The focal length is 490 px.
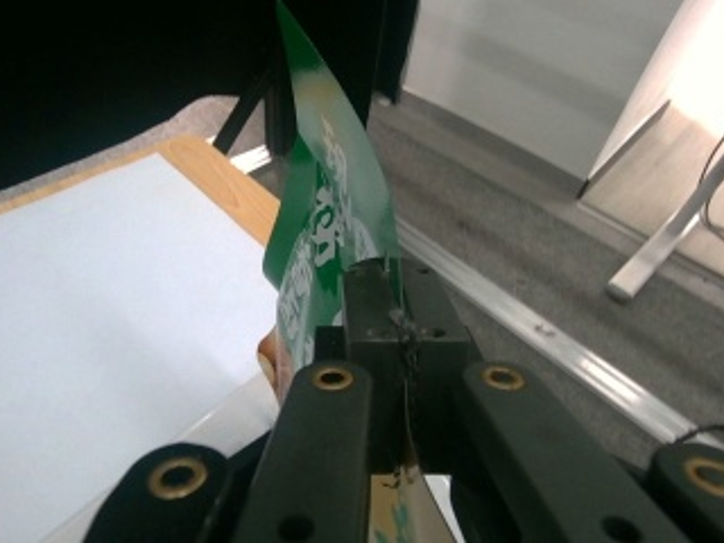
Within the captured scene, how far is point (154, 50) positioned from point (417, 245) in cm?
85.8

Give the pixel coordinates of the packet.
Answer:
[329,213]

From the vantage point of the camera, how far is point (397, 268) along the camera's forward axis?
10.3 cm

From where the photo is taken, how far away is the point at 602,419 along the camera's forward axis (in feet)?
3.63

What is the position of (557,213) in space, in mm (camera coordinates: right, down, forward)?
(612, -181, 1563)

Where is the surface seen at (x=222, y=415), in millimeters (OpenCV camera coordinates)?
(-81, 83, 282)

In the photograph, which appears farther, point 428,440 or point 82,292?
point 82,292

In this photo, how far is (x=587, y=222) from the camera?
1.54 metres

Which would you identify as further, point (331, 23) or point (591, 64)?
point (591, 64)

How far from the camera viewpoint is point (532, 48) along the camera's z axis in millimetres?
1476

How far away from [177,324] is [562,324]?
1110 mm

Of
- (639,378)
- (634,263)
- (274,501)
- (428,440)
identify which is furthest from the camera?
(634,263)

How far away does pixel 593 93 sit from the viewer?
142.8 cm

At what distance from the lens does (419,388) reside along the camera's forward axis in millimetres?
81

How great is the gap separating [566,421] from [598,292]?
1435 mm

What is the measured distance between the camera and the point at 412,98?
187.3 cm

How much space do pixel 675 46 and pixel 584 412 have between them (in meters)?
1.07

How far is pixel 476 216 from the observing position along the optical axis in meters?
1.52
